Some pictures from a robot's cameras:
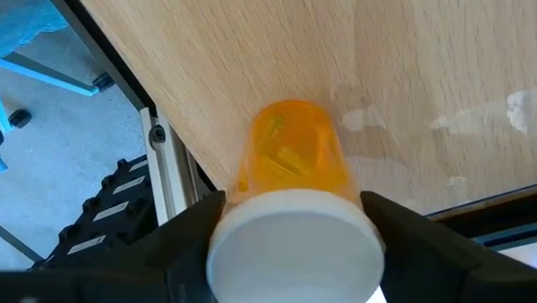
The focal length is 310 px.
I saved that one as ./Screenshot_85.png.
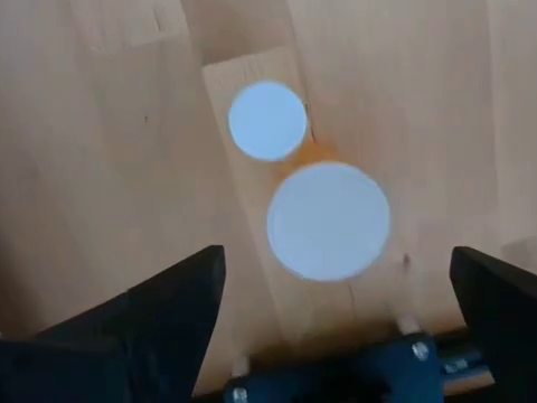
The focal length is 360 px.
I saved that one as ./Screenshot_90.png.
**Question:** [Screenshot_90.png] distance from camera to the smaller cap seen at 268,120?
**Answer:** Around 12.2 centimeters.

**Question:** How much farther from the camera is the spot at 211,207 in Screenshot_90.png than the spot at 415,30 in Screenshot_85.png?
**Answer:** 9.1 centimeters.

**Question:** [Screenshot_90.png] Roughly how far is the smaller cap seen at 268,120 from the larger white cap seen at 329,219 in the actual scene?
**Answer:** Around 4.1 centimeters.

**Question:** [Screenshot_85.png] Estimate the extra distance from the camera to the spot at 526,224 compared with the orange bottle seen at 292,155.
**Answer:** Around 6.3 centimeters.

